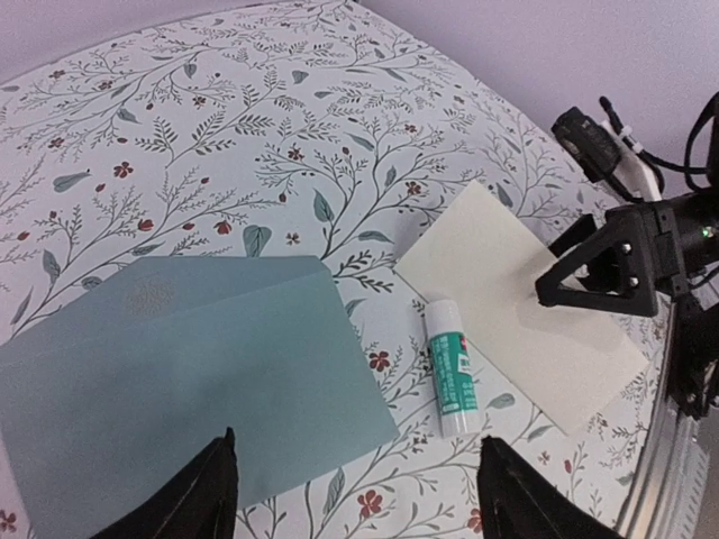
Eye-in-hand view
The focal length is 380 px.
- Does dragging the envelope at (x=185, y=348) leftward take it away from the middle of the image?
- yes
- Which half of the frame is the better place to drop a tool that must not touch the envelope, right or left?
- right
